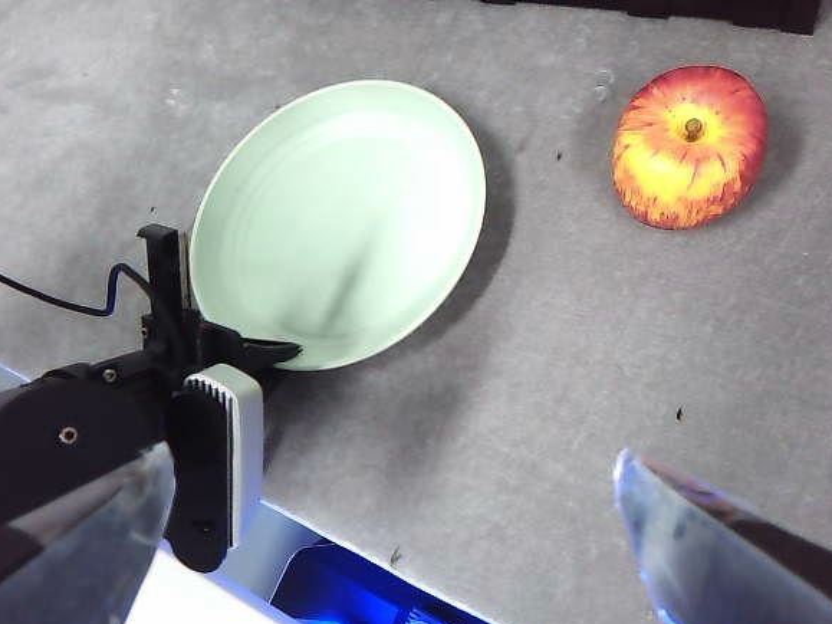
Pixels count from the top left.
[request] From the camera's view, which way should the gripper move to reach the apple at (690, 143): right or left?
[reply] right
[request] If someone looks at this photo as it is, which side, right or left, should they search for the apple at (690, 143)?
[reply] right
